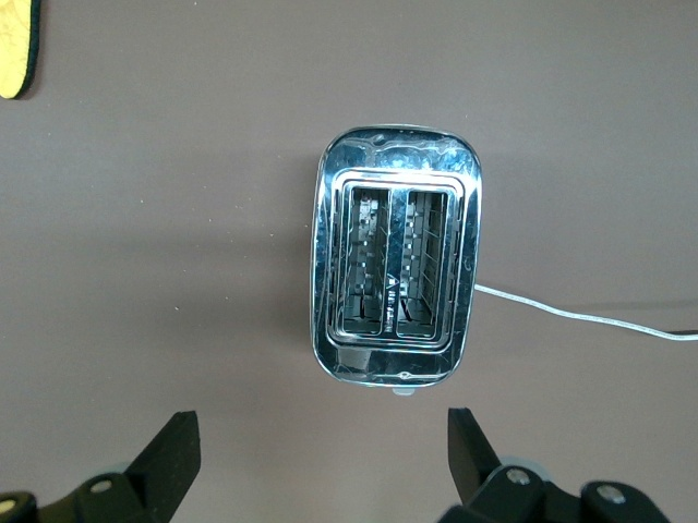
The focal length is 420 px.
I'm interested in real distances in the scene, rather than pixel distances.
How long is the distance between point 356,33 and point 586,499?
55.6 centimetres

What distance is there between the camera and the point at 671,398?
594 mm

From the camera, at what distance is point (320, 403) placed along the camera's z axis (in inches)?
23.93

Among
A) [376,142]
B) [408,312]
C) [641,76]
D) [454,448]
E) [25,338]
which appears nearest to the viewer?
[454,448]

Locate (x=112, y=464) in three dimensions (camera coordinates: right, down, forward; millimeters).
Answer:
(-360, 304, 630)

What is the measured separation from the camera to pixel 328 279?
1.306 ft

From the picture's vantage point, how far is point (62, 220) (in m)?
0.575

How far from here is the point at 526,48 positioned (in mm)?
527

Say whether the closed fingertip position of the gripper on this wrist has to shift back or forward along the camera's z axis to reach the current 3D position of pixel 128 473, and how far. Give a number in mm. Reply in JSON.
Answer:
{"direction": "back", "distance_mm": 50}

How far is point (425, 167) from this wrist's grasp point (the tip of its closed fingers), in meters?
0.268

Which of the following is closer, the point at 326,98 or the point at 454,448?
the point at 454,448

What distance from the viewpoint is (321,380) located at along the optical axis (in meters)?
0.602

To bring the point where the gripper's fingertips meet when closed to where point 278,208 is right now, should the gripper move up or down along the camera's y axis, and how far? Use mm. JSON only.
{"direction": "up", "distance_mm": 133}

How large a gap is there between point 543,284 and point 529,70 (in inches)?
11.04

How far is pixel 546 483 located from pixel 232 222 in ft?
1.710

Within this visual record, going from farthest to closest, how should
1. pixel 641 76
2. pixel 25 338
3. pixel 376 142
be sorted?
pixel 25 338 > pixel 641 76 > pixel 376 142

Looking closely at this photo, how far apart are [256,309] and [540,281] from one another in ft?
1.284

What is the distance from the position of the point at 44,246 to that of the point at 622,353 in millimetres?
820

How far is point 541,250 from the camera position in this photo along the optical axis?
56.6 cm

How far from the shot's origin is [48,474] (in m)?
0.636

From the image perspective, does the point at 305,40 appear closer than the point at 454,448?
No

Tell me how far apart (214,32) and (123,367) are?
0.478 meters

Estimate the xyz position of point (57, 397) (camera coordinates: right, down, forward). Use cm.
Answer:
(-43.4, 19.8, 61.6)

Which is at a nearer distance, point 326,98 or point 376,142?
point 376,142

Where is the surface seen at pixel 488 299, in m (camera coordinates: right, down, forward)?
(0.187, 0.049, 0.578)

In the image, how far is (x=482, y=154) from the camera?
548 mm

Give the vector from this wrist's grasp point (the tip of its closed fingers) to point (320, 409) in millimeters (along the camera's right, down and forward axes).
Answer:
(-35, 151, 445)
